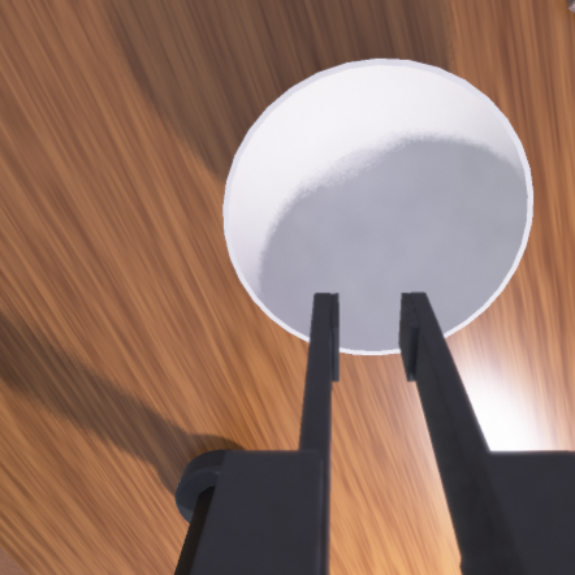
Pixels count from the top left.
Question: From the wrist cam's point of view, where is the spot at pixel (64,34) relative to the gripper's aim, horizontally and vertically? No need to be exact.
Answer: Left 0.18 m; up 0.09 m

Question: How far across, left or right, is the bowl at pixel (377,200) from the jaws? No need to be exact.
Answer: Right 0.02 m

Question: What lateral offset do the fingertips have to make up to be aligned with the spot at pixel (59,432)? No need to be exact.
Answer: Left 0.25 m

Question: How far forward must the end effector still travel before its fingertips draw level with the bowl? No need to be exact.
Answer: 0.16 m

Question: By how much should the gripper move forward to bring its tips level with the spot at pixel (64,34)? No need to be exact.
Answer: 0.16 m

